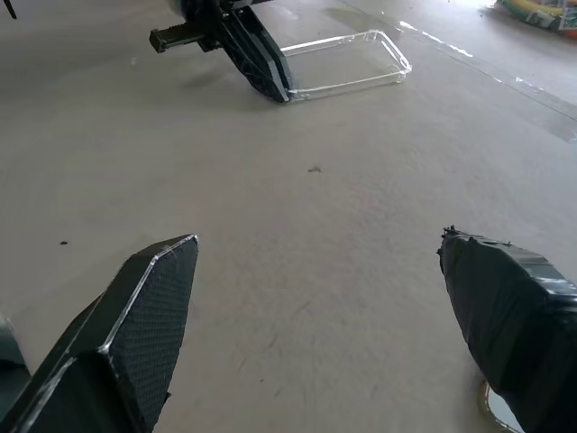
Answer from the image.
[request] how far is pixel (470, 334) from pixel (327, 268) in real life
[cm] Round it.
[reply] The actual distance between pixel (327, 268) and pixel (470, 334) is close to 10 centimeters.
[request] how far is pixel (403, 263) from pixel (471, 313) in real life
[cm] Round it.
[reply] The actual distance between pixel (471, 313) and pixel (403, 263) is close to 11 centimeters.
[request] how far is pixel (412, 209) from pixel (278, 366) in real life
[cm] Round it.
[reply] The actual distance between pixel (278, 366) and pixel (412, 209) is close to 12 centimeters.
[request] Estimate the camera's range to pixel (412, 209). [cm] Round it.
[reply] Pixel (412, 209) lies at roughly 21 centimeters from the camera.
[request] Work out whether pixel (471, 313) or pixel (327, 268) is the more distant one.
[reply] Measured from the camera, the farther of pixel (471, 313) and pixel (327, 268) is pixel (327, 268).
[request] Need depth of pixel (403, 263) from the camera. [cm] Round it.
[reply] The range from the camera to pixel (403, 263) is 19 centimeters.
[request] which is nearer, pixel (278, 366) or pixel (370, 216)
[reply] In this photo, of pixel (278, 366) and pixel (370, 216), the one closer to the camera is pixel (278, 366).
